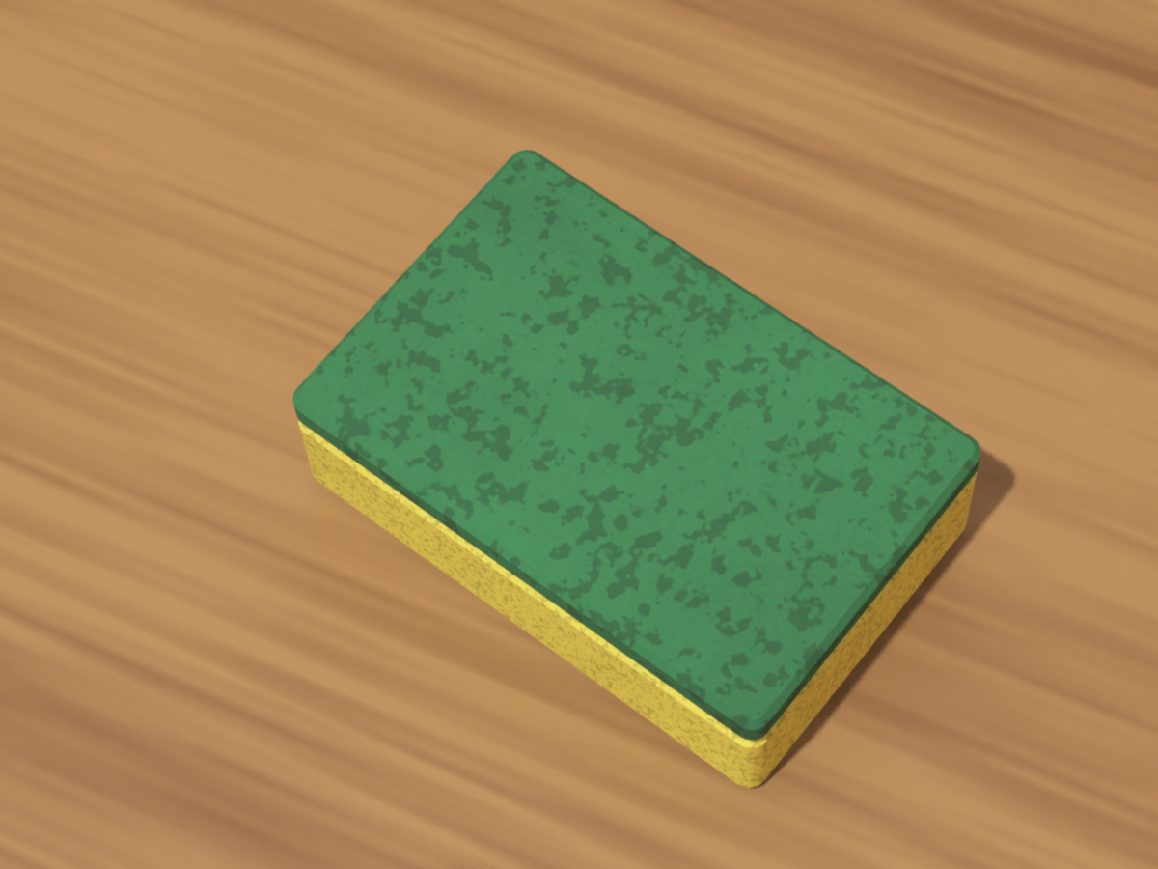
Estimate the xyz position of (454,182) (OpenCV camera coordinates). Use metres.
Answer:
(-0.020, -0.041, 0.458)

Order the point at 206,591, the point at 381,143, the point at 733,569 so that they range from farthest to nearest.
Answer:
1. the point at 381,143
2. the point at 206,591
3. the point at 733,569

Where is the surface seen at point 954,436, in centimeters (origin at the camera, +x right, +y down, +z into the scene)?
(5.4, 0.0, 40.5)

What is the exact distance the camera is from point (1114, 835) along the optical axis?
0.405 meters

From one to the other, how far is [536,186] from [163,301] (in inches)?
2.60

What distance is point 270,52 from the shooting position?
47.1 cm

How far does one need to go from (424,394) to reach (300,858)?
0.227 ft

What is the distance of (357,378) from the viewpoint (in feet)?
1.354

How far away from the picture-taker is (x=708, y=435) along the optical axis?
0.406m

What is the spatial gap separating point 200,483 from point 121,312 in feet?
0.111

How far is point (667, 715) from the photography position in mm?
405

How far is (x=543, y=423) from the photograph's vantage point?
1.339 feet

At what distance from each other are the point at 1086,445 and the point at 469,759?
10.6cm

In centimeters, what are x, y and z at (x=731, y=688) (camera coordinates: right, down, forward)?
(2.1, 3.5, 38.9)

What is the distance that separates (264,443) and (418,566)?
32 millimetres

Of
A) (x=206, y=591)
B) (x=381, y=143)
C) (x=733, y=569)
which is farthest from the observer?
(x=381, y=143)

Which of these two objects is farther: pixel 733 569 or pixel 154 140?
pixel 154 140

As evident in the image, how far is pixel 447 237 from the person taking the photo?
1.388ft

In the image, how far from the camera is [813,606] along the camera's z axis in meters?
0.394

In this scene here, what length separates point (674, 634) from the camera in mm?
393

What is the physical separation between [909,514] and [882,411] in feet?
0.055
